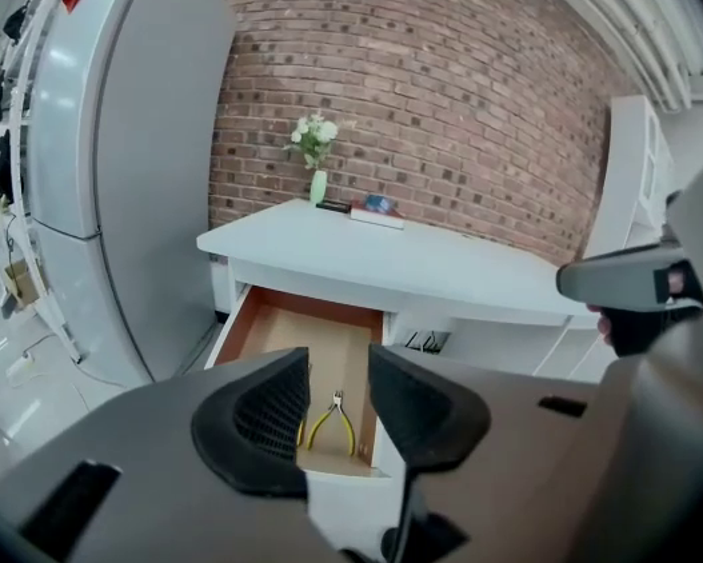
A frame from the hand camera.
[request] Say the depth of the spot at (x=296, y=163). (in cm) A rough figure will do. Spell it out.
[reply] Sixty-eight centimetres.
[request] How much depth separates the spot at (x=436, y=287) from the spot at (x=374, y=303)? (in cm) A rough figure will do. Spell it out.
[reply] Eight centimetres.
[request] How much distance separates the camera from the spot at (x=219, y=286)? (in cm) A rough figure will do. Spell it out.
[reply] Ninety-one centimetres.
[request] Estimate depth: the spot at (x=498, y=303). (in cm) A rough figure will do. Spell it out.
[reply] Twenty-eight centimetres.
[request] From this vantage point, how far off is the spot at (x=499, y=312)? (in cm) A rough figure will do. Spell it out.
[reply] Thirty-five centimetres.
